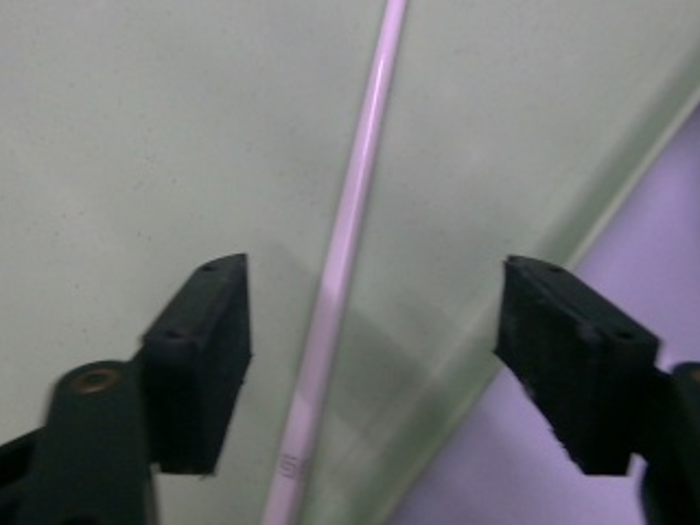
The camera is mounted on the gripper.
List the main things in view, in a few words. Pinkish thin stick, grey-green surface, purple area, black gripper jaws
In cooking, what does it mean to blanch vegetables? Boil briefly, then cool in ice water
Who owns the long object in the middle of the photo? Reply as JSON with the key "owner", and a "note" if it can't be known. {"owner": null, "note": "Can't tell from the photo"}
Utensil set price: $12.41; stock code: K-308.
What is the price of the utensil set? The utensil set costs $12.41.
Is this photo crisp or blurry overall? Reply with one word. Blurry
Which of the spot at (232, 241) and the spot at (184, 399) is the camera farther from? Looks like the spot at (232, 241).
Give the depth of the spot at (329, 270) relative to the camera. The spot at (329, 270) sits about 5.0 inches away.
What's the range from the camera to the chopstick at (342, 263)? It's 5.0 inches away.
